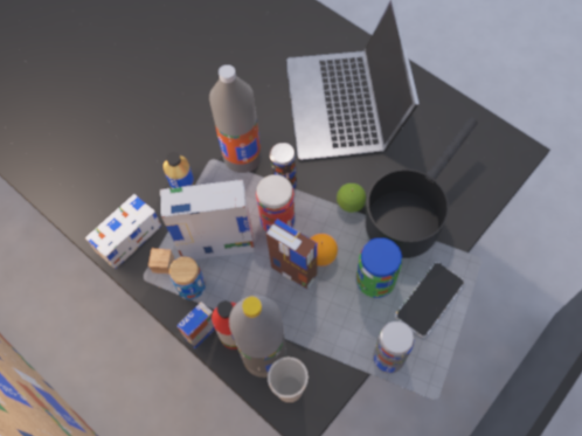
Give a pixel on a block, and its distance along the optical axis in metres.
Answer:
(160, 261), 1.350 metres

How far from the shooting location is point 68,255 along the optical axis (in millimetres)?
2201

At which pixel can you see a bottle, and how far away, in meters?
[258, 333], 1.055 meters

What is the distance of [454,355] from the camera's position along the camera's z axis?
79.04 inches

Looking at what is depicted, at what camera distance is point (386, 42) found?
4.856ft

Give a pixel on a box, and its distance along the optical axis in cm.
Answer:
(124,232), 134.8 cm

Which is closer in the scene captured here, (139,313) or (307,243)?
(307,243)

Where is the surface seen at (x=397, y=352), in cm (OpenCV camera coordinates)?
(18.9, 23.7, 113.8)

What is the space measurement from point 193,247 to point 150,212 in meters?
0.124

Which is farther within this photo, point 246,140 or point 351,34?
point 351,34

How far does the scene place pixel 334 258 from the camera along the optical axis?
1.348 m

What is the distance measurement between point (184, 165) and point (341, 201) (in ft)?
1.144

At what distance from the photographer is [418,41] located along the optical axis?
2.564 m

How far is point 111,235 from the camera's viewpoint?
1.346 m

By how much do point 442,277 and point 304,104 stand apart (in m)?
0.532

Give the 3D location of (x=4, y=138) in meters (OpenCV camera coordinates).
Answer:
(-0.675, -0.188, 1.546)

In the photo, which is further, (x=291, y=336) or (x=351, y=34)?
(x=351, y=34)

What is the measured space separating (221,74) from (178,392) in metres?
1.131

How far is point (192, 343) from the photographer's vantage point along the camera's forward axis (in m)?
1.271

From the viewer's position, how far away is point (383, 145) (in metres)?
1.482
